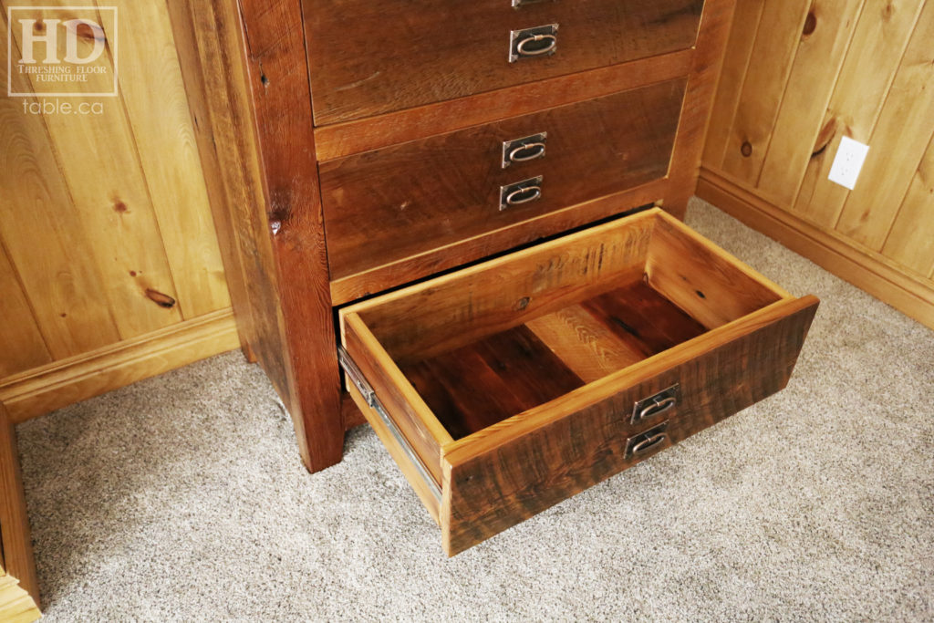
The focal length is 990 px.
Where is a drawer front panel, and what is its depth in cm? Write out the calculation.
Pixel: (615, 434)
Opposite edges: (441, 521), (816, 308)
Size in the image = sqrt((816 - 441)**2 + (521 - 308)**2) = 431 px
True size ~ 75.0 cm
Distance = focal length * true size / size in the image = 990 * 75.0 / 431 = 172.3 cm
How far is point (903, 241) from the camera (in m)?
2.528
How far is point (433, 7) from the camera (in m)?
1.661
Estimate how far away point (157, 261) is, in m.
2.197
